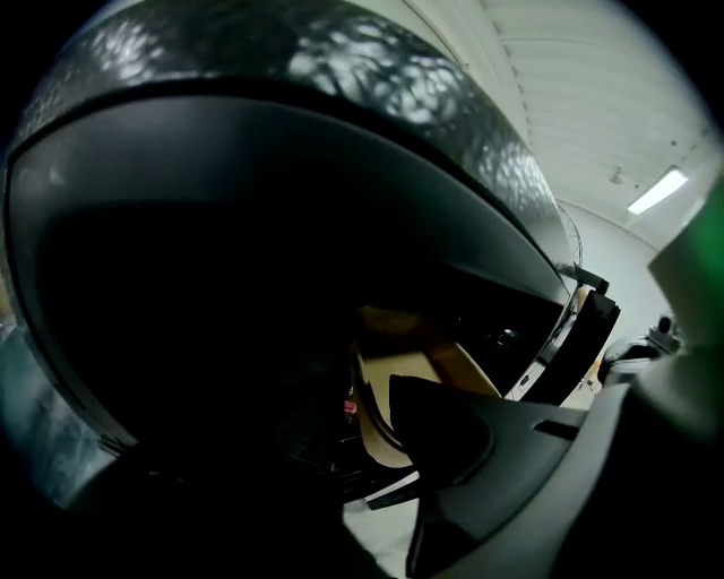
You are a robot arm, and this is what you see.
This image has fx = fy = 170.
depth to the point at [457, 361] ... 16.2 centimeters
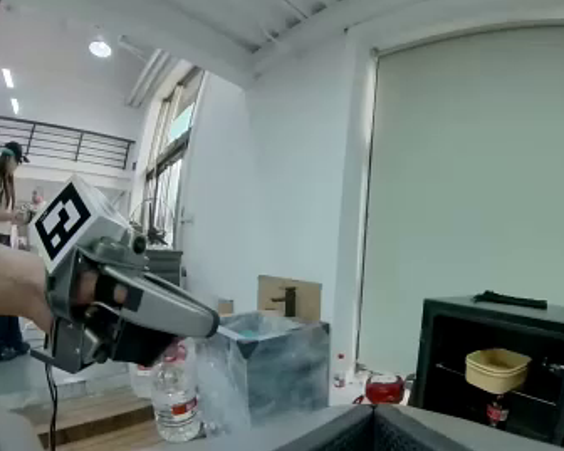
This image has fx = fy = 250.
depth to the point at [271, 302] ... 159.8 centimeters
